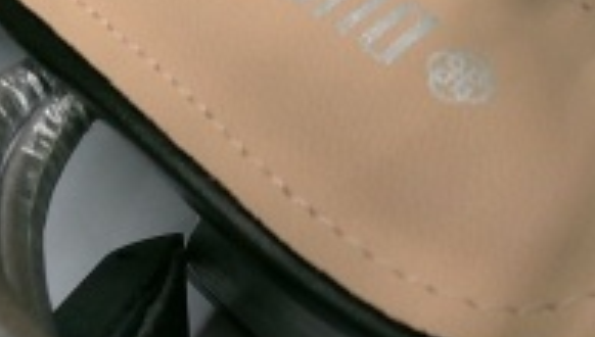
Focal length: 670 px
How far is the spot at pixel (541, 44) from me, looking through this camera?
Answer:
82 mm
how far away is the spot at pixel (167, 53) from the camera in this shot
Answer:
83 mm
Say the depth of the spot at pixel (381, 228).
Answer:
69 mm
